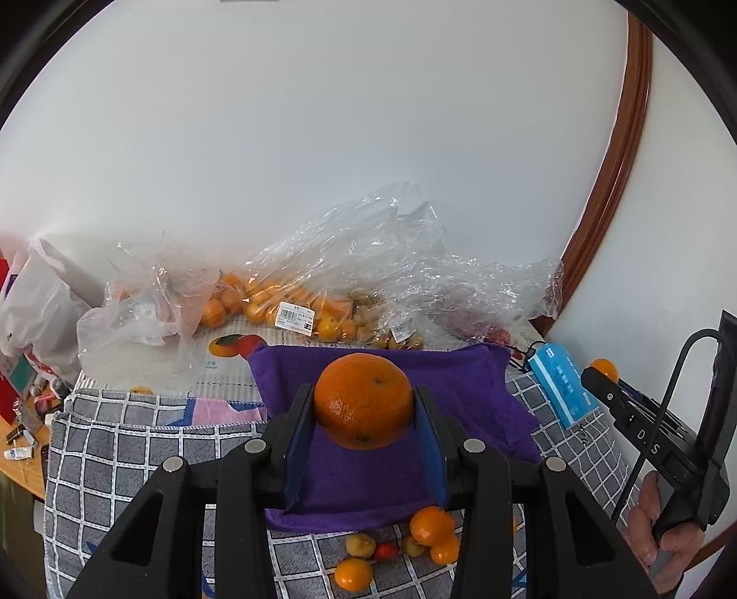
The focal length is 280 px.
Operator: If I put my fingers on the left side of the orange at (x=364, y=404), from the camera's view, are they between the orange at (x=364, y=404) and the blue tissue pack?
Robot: No
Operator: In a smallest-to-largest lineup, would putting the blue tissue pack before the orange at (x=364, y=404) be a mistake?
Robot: Yes
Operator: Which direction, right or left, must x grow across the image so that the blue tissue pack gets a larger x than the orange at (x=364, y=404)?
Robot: Right
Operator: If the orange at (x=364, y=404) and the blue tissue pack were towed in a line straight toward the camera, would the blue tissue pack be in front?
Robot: No
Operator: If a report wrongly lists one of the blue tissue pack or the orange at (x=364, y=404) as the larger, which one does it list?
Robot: The orange
